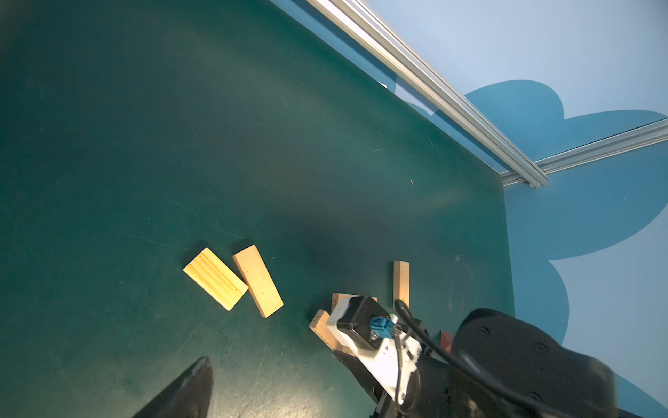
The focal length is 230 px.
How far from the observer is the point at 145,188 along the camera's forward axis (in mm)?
228

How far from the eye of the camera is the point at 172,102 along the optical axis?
0.826 feet

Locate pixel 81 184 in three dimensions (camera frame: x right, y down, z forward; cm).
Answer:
(-21.5, -4.0, 20.4)

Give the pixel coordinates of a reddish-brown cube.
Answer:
(446,340)

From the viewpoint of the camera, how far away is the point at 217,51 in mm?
287

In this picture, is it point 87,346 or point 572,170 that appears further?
point 572,170

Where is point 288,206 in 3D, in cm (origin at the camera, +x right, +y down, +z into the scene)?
(-5.3, -3.1, 31.3)

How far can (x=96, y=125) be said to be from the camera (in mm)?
214

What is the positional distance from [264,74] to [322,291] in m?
0.289

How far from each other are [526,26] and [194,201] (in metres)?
0.539

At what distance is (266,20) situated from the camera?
0.333 metres

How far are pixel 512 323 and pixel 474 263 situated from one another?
0.506 m

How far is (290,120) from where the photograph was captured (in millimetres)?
333

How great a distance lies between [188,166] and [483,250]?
2.221 feet

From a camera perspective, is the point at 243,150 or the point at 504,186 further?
the point at 504,186

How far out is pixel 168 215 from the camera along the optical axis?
0.235 m

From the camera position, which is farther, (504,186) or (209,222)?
(504,186)

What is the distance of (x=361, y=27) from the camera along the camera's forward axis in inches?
13.31
